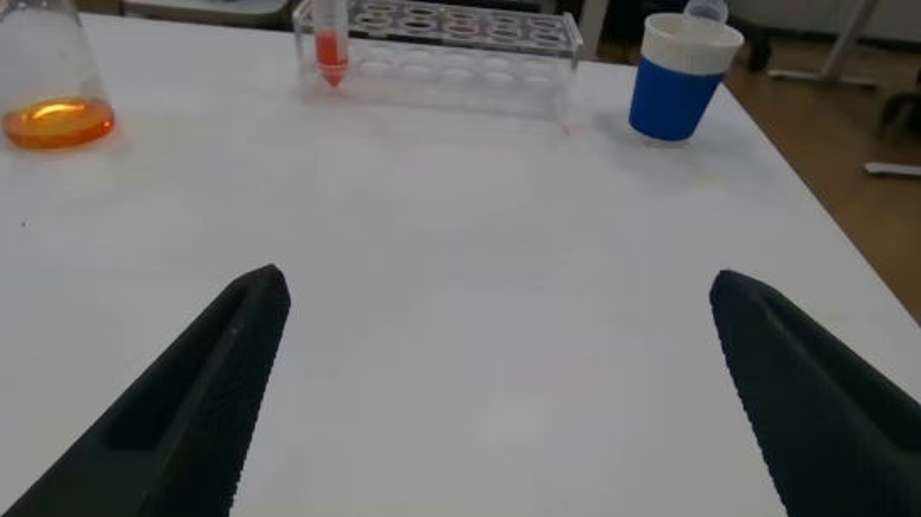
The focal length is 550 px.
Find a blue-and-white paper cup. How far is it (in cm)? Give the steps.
Location: (683, 65)
Edges: (667, 142), (692, 40)
Size in the image = sqrt((692 - 667)^2 + (142 - 40)^2) = 105 px
Actual size ≈ 8.6 cm
Depth = focal length * actual size / size in the image = 550 * 8.6 / 105 = 45.0 cm
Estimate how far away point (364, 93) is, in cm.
50.1
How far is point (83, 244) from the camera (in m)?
0.336
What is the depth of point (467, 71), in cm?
47.6
